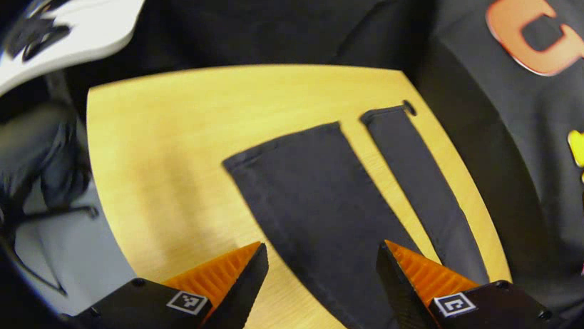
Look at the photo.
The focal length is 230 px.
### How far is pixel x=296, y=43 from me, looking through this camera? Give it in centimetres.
67.9 centimetres

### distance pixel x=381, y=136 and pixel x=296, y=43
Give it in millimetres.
521 millimetres

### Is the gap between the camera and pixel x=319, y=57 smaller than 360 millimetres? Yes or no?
no

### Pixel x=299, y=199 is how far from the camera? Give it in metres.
0.269 metres

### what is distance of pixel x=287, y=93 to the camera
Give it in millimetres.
336 millimetres

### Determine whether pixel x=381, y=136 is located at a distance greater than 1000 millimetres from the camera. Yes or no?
no

